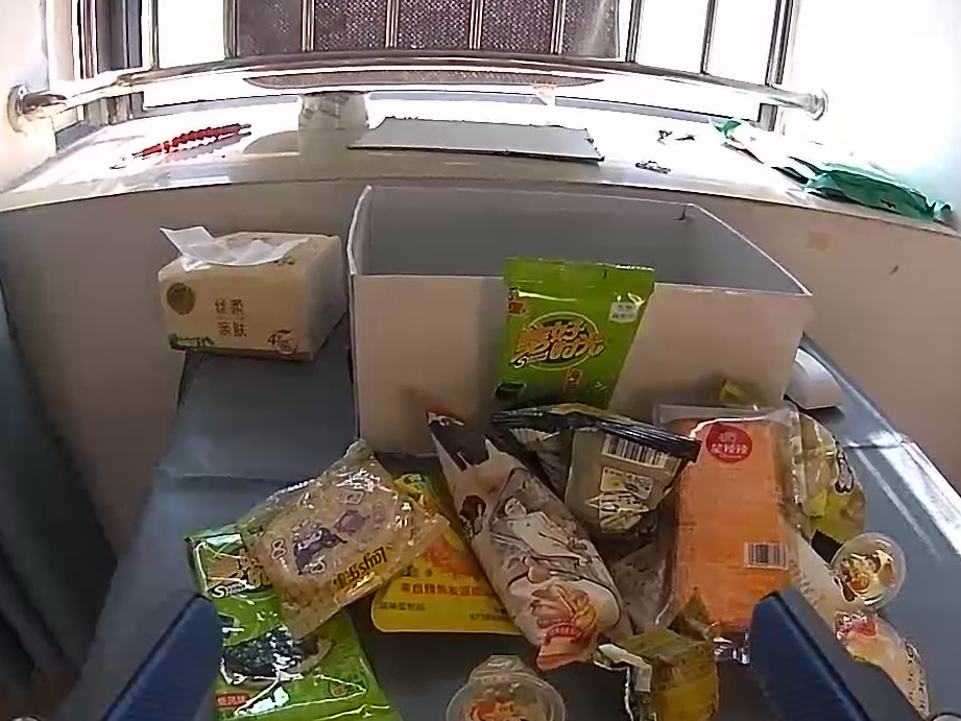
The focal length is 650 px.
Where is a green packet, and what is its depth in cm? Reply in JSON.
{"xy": [574, 314], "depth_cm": 32.6}
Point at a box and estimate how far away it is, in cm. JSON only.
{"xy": [429, 301], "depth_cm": 35.3}
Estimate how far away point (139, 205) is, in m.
0.52
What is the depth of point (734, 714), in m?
0.26
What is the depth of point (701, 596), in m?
0.28
